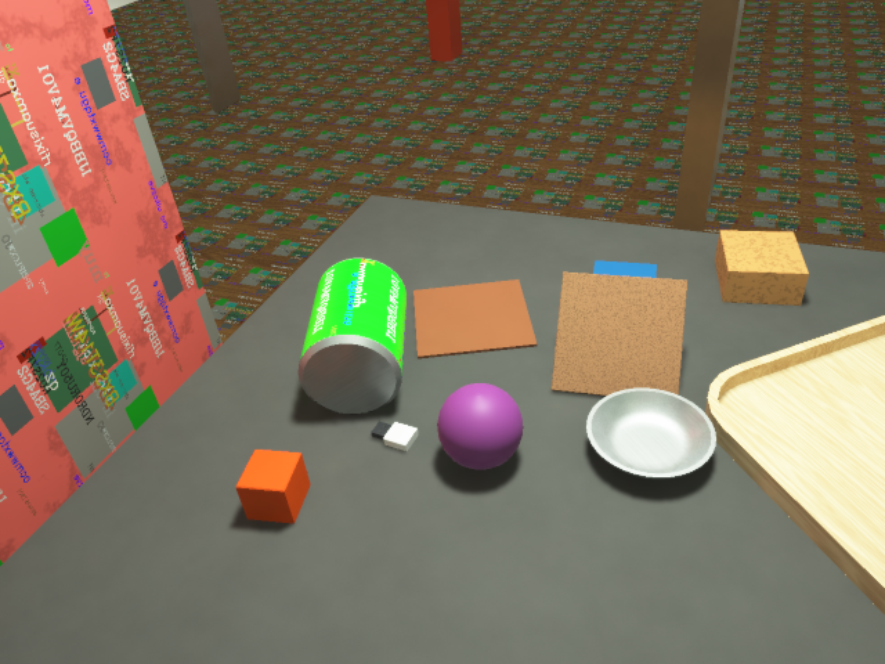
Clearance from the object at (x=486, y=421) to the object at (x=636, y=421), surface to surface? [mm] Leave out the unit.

43

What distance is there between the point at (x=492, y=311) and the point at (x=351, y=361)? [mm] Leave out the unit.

166

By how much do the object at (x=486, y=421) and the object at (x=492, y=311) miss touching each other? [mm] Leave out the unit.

87

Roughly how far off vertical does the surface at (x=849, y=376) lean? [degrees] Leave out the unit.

90

